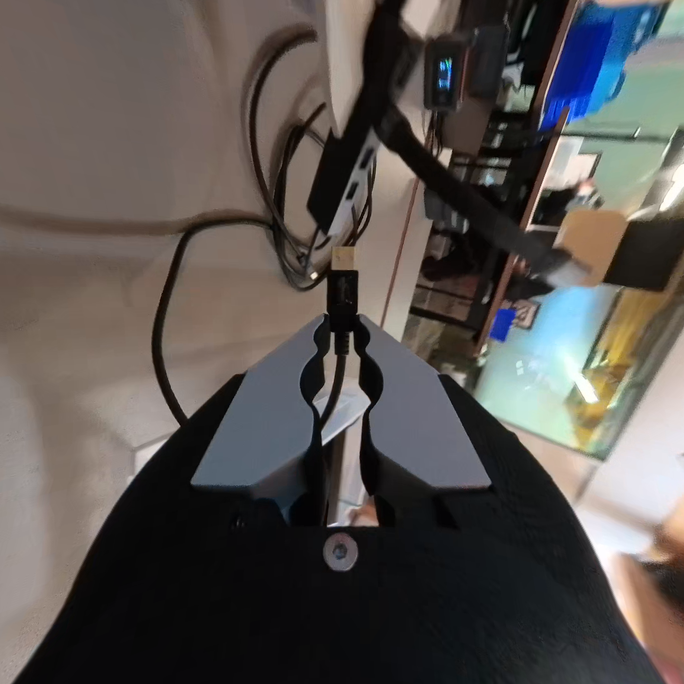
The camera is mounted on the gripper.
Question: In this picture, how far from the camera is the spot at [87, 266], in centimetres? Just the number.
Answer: 16.2

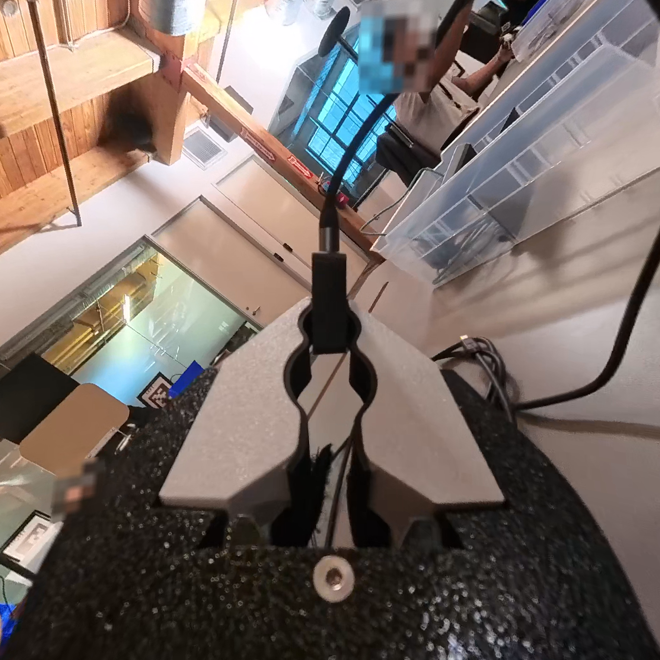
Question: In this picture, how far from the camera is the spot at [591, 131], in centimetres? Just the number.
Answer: 26.8

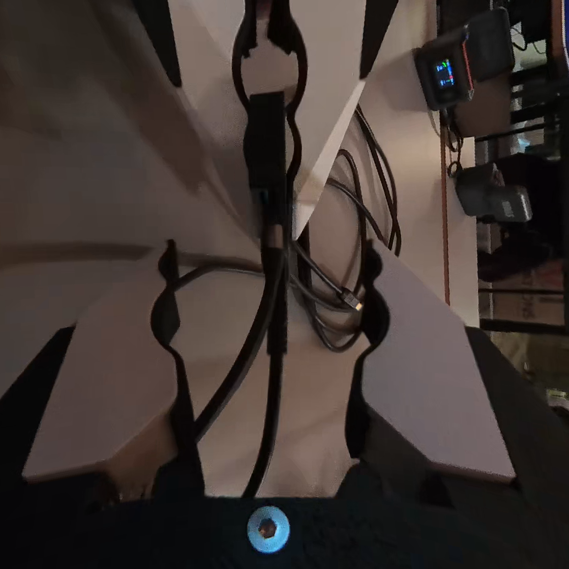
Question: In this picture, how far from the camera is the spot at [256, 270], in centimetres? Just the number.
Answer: 24.4

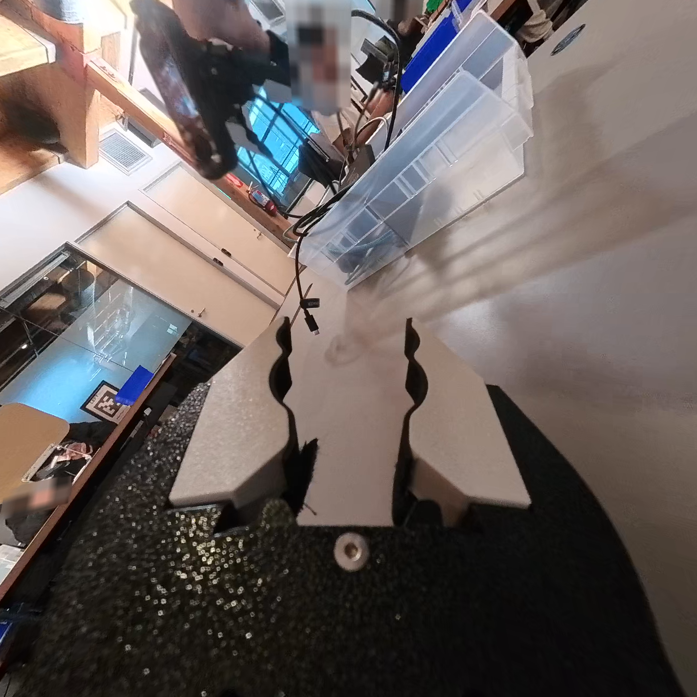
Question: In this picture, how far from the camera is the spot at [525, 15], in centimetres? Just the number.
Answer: 121.2

